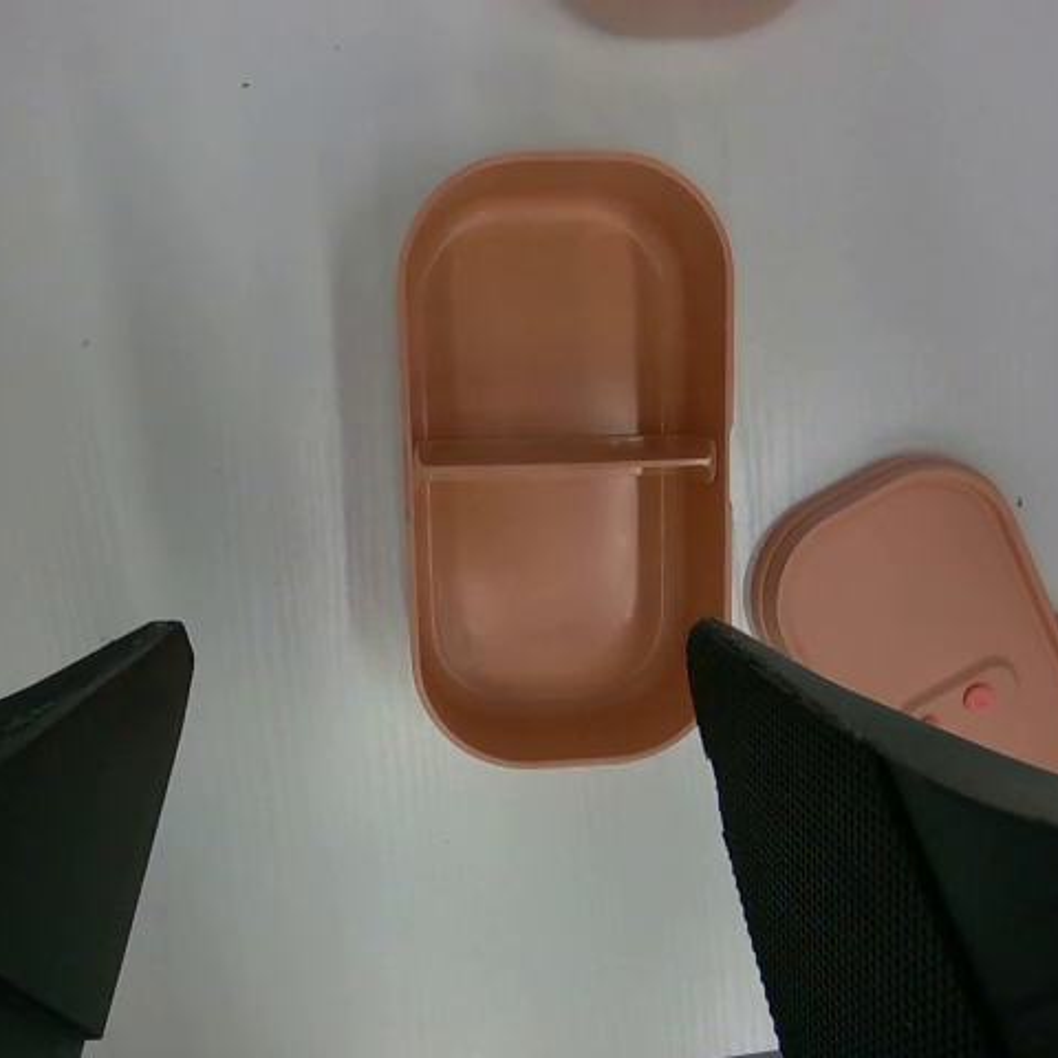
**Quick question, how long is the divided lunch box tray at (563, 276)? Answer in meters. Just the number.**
0.192

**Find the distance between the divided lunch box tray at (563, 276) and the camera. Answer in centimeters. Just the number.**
29.3

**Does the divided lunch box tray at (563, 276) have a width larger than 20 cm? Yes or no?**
no

